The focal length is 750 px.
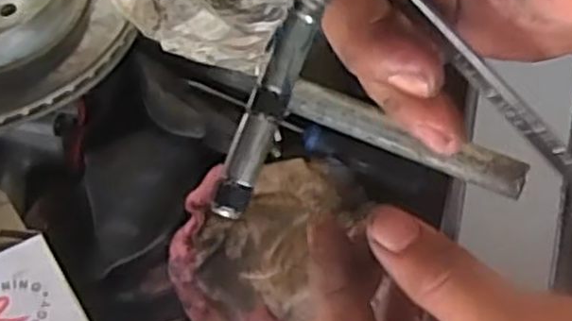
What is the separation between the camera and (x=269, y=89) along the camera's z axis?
0.203 meters

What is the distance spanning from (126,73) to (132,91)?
0.014 metres

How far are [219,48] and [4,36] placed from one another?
14.5 centimetres

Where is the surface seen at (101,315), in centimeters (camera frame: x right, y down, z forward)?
(-12.5, 10.7, 52.4)

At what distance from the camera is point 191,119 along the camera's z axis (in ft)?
1.732

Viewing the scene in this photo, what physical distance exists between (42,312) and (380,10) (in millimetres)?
359

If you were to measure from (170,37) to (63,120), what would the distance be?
0.318 ft

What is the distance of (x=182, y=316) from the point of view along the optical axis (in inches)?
20.97

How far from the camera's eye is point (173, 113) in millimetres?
535

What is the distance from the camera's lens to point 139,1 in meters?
0.569

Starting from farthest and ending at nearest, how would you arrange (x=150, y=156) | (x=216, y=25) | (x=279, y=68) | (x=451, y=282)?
(x=216, y=25)
(x=150, y=156)
(x=451, y=282)
(x=279, y=68)

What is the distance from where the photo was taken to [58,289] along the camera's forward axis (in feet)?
1.638

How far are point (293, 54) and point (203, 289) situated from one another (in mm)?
339

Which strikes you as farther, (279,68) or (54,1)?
(54,1)

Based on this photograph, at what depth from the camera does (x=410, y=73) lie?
0.211 meters

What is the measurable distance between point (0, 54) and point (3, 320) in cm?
18.6

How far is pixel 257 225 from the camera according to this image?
0.522m

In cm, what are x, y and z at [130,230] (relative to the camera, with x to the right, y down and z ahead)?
(-10.3, 4.8, 51.3)

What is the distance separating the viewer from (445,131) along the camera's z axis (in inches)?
8.66

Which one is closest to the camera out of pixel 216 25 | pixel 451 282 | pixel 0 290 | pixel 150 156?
pixel 451 282

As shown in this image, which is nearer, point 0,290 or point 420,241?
point 420,241

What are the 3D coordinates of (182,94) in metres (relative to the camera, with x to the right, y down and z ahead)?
(-0.076, -0.048, 0.568)

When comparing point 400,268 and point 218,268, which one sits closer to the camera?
point 400,268
